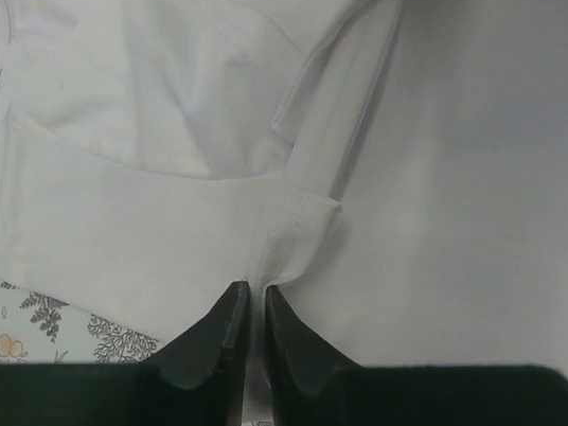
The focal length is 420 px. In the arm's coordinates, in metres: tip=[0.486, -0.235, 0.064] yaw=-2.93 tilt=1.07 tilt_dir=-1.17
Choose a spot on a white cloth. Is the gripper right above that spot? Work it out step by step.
White cloth: at (131, 184)
Spot straight below the gripper: (256, 292)
Error right in the picture ≈ -0.088 m
Error up in the picture ≈ 0.061 m
Picture right, in the arm's axes = (cos(yaw), sin(yaw)) = (cos(-2.93), sin(-2.93)) = (-0.978, -0.210)
Picture up, in the arm's axes = (-sin(yaw), cos(yaw)) = (0.210, -0.978)
Move = error right · picture right + error up · picture up = -0.088 · (-0.978, -0.210) + 0.061 · (0.210, -0.978) = (0.099, -0.041) m
Goal = tip + move = (0.486, -0.235) + (0.099, -0.041) = (0.585, -0.276) m
Length of the move = √(0.099² + (-0.041)²) = 0.107 m
Lined up (within 0.02 m)? 0.107 ≥ 0.02, so no
